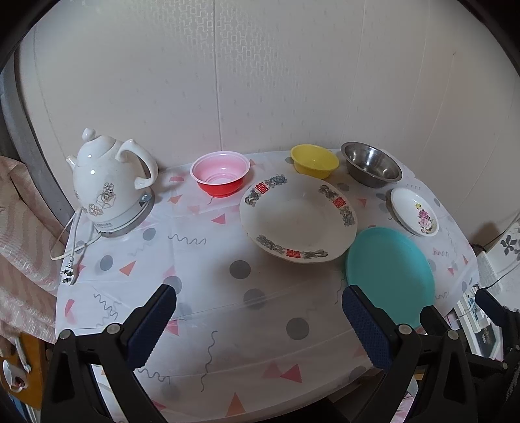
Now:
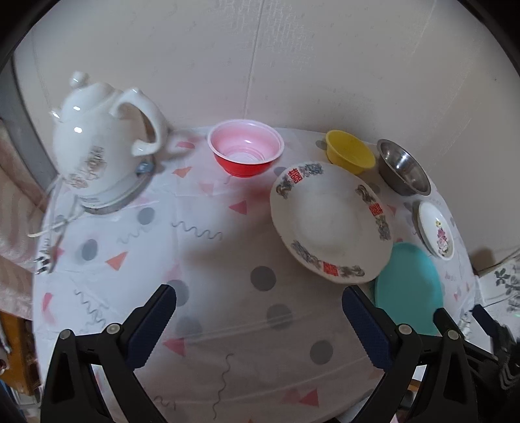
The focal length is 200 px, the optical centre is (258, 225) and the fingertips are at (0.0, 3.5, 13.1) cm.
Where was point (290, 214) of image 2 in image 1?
[258, 218]
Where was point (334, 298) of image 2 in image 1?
[304, 280]
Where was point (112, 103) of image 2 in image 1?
[116, 151]
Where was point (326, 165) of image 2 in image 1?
[291, 175]
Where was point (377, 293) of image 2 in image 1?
[348, 272]
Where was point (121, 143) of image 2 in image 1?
[125, 180]
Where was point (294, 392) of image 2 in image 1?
[275, 367]
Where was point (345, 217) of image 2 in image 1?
[310, 213]
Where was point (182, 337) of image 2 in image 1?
[176, 319]
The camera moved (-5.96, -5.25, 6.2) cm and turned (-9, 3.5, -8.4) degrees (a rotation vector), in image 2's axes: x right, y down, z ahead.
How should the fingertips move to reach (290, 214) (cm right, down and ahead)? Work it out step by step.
Match in image 1: (258, 218)
Lens distortion: small
Corrected for the turn = (258, 218) rotated by (9, -3.5, 8.4) degrees = (249, 185)
Shift in x = 249 - 290 = -41 px
Pixels from centre = 249 - 258 = -9 px
Depth = (focal length * move right - pixels from centre * move ahead) / shift = (200 * (-5.96) - (-9) * 6.2) / (-41) = (-1192 - (-55.8)) / (-41) = -1136.2 / (-41) = 27.7 cm
Right of the camera = (x - centre x) * depth / focal length = (290 - 258) * 27.7 / 200 = 4.4 cm
Down from the camera = (y - centre y) * depth / focal length = (214 - 225) * 27.7 / 200 = -1.5 cm
Offset = (right, down, depth) - fingertips = (4.4, -1.5, 27.7) - (0.0, 3.5, 13.1) = (4.4, -5.0, 14.6) cm
Between the fingers? no
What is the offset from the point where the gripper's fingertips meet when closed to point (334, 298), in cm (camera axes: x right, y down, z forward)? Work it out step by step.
Match in image 1: (304, 280)
Lens distortion: too large to triangulate
Estimated depth ≈ 24.4 cm
Right of the camera ≈ 10.2 cm
Down from the camera ≈ 9.9 cm
Offset = (right, down, depth) - fingertips = (10.2, 9.9, 24.4) - (0.0, 3.5, 13.1) = (10.2, 6.4, 11.3) cm
Between the fingers? no
